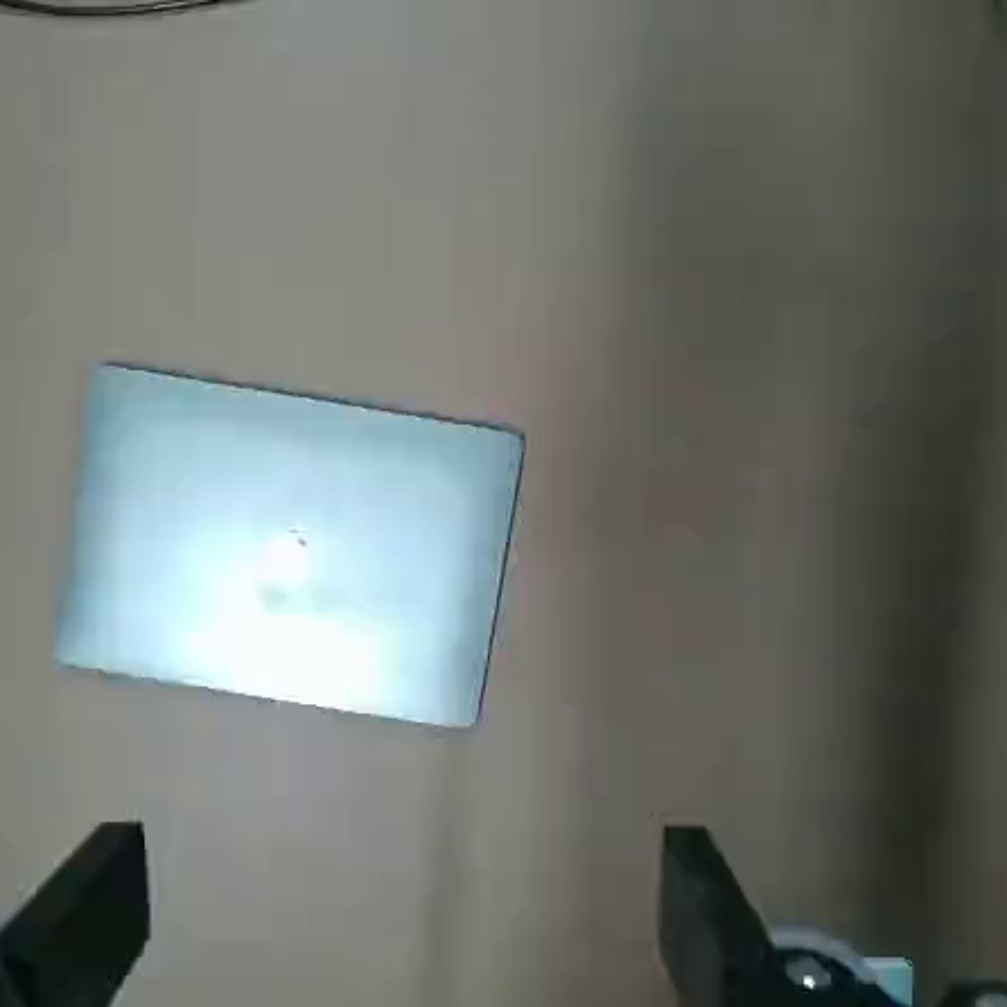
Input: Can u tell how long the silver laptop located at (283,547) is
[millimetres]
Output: 305 mm
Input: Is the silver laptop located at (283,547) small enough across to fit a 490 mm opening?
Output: yep
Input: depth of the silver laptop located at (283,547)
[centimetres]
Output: 62.2 cm
